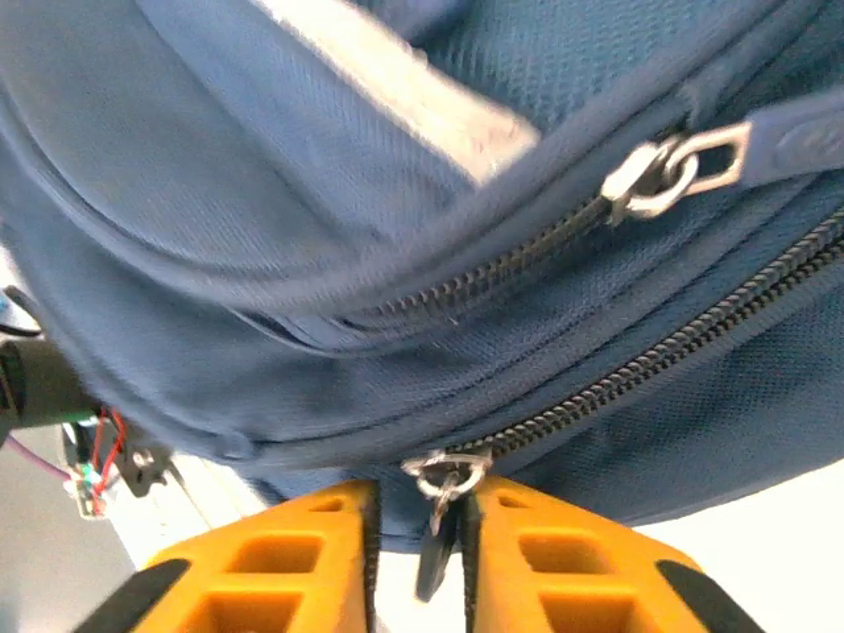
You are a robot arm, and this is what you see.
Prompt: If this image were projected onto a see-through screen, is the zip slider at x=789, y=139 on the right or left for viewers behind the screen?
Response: left

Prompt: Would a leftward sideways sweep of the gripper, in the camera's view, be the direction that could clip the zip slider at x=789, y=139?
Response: no

